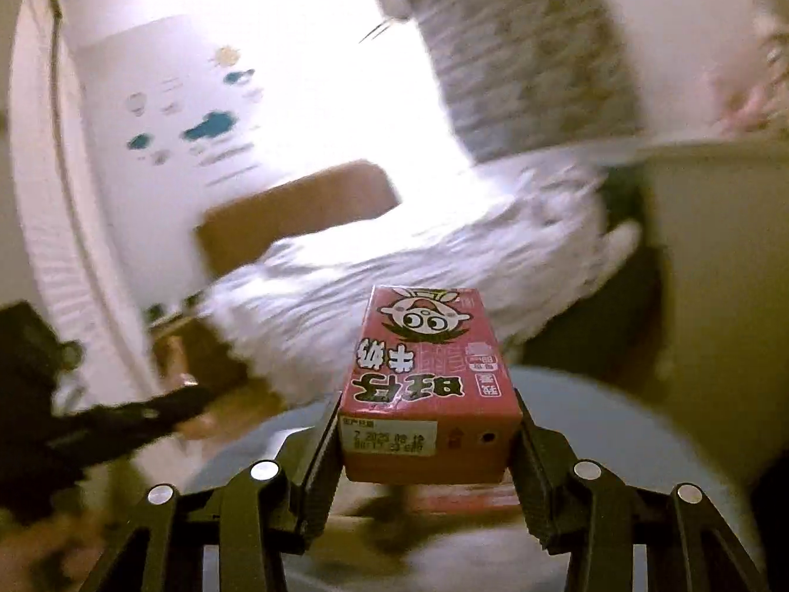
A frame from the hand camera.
Distance of the cardboard box at x=429, y=408 from the lens?
=> ~3.8in
What's the minimum gripper opening that fits around the cardboard box at x=429, y=408?
=> ~1.9in
